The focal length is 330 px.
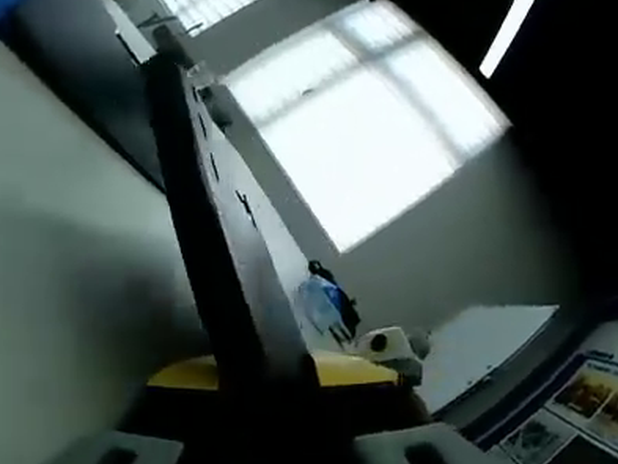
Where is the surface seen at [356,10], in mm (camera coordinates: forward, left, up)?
(2612, -506, 2065)

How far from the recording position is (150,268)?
0.194 meters

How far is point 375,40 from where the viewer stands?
8.291 ft

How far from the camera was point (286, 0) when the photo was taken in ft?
8.989

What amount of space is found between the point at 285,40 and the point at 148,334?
305.3 cm

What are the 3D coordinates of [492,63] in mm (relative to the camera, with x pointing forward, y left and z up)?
(1866, -1344, 1131)

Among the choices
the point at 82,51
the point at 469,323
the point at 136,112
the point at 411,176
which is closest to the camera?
the point at 82,51

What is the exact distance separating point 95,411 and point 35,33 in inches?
9.38

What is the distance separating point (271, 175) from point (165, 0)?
276.6cm

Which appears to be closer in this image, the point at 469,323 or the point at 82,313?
the point at 82,313

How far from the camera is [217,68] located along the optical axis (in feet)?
8.810

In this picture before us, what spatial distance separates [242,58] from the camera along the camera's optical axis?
2.665 m

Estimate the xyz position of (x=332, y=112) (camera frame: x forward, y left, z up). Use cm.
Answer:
(246.0, -19.6, 92.0)

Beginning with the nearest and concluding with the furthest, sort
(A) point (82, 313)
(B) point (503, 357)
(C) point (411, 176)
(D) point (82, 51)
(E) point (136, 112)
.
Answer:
(A) point (82, 313) → (D) point (82, 51) → (E) point (136, 112) → (B) point (503, 357) → (C) point (411, 176)

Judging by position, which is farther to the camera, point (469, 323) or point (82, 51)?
point (469, 323)

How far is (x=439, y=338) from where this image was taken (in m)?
1.509

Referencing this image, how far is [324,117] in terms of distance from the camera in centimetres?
246.2

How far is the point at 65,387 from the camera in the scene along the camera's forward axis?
82mm

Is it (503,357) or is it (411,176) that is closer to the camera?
(503,357)

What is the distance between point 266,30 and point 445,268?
2574mm

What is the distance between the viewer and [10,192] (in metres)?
0.099

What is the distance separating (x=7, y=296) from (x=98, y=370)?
0.046m

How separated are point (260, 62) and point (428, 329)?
253.8 cm
